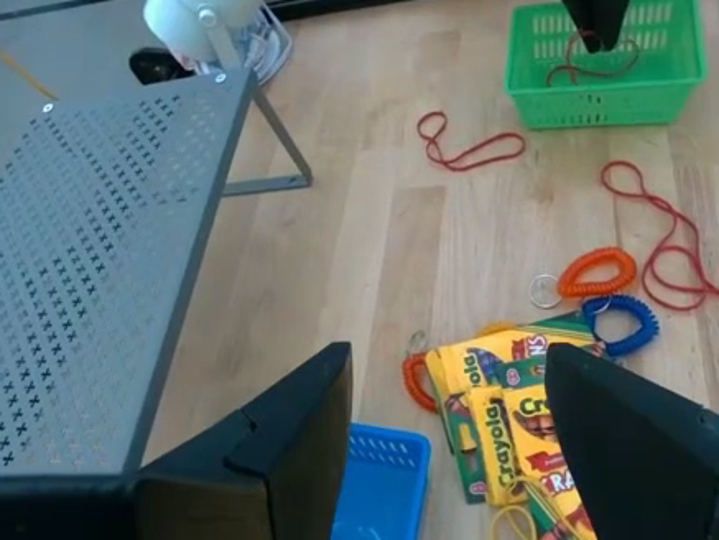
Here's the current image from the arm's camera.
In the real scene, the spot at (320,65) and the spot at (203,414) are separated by 405 mm, point to point.
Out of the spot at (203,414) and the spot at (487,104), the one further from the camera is the spot at (487,104).
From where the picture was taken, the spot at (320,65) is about 621 mm away.
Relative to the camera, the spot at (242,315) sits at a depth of 475 mm.
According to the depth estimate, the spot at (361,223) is 484 mm from the camera.
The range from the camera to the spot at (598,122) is 445 mm.
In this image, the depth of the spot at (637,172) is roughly 416 mm.
